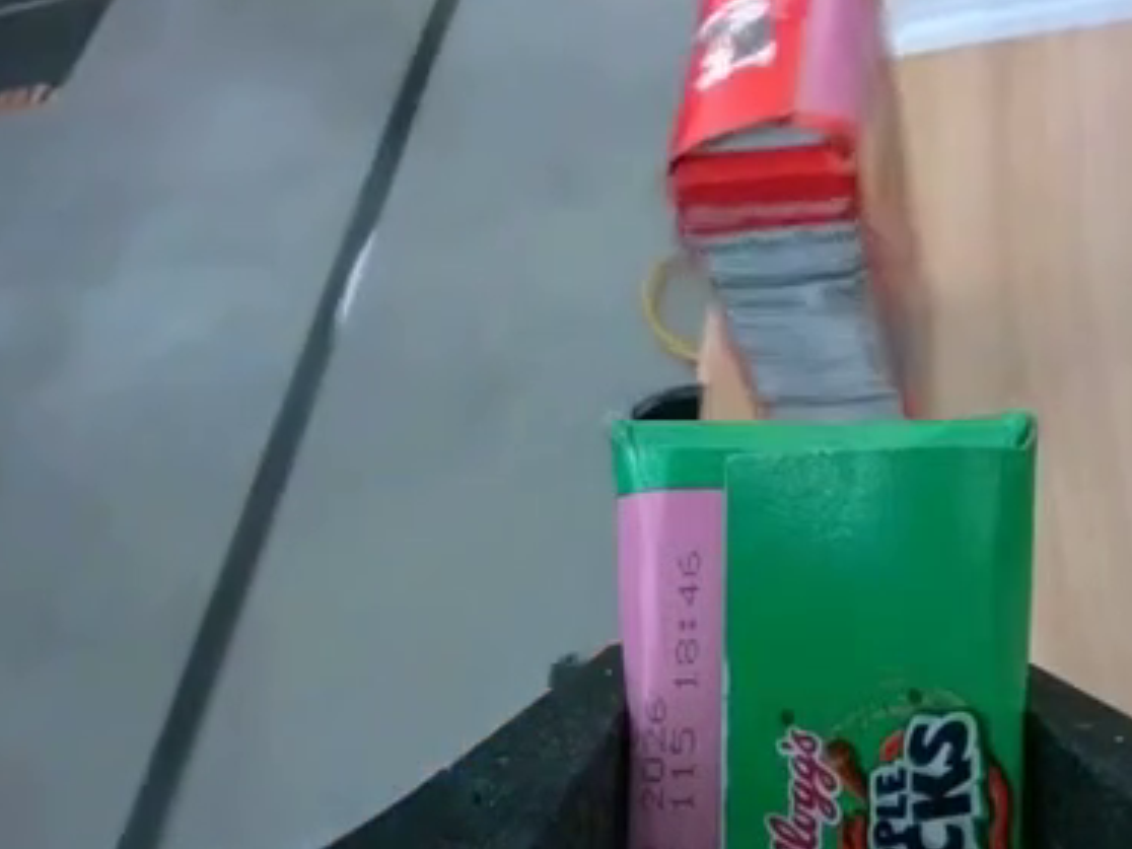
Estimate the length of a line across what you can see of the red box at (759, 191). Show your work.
True span ~ 3.9 cm
Edge pixels: (671, 197), (862, 185)
Span in the image = sqrt((862 - 671)**2 + (197 - 185)**2) = 191 px
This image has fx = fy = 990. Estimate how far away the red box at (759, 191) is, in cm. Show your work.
Distance from the camera = focal length * true span / span in the image = 990 * 3.9 / 191 = 20.2 cm
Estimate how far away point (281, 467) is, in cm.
175.5
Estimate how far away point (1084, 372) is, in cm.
29.1
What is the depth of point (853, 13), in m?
0.212
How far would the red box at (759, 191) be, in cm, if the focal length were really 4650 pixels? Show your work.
Distance from the camera = focal length * true span / span in the image = 4650 * 3.9 / 191 = 94.9 cm
